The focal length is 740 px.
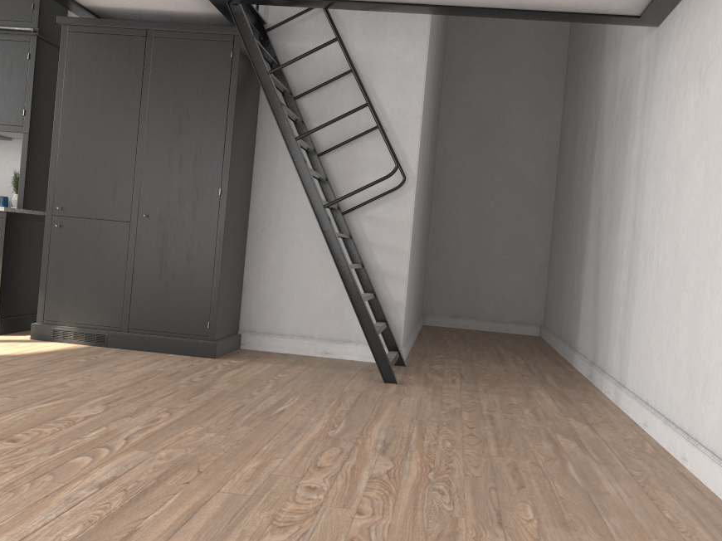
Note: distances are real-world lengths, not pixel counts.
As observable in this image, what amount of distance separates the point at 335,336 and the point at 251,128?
175 cm

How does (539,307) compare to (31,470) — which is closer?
(31,470)

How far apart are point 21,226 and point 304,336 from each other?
7.62ft

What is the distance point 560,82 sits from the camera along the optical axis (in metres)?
9.03

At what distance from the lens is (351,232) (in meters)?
5.79

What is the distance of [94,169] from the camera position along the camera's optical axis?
541cm

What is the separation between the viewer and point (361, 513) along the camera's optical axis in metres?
2.42

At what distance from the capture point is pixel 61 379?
4.14 meters

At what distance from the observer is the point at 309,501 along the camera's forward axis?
2495 millimetres

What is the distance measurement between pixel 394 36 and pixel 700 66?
2.62 metres

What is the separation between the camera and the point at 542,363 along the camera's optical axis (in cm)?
657

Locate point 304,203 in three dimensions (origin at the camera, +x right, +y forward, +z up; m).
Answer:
(-0.45, 5.83, 0.53)

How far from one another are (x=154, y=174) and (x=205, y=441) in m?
2.75

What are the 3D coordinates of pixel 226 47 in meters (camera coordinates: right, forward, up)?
(-0.96, 5.27, 1.59)

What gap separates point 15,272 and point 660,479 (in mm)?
4756

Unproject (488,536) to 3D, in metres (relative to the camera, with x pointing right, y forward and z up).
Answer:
(0.40, 2.31, -0.83)

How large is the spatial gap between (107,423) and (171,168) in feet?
8.19

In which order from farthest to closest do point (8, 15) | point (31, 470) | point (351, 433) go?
point (8, 15), point (351, 433), point (31, 470)

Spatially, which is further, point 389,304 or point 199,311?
point 389,304

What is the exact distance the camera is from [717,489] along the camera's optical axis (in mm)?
2938

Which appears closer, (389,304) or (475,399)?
(475,399)

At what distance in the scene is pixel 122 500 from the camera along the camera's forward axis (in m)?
2.37

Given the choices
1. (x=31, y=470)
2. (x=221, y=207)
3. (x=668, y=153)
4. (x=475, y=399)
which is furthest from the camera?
(x=221, y=207)
